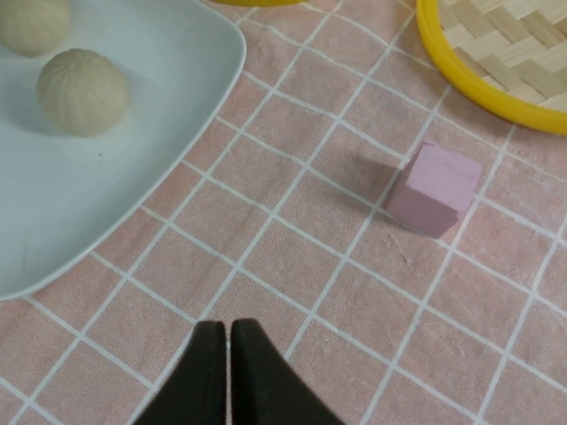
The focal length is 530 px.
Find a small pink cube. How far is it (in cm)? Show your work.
Position in the image: (430, 201)
Endpoints: (416, 228), (453, 153)
Size in the image = √((453 − 416)² + (228 − 153)²) = 84 px
Actual size ≈ 4.7 cm
Distance from the camera = focal length × actual size / size in the image = 530 × 4.7 / 84 = 29.7 cm
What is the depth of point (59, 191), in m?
0.322
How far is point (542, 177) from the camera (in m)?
0.334
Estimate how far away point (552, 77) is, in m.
0.351
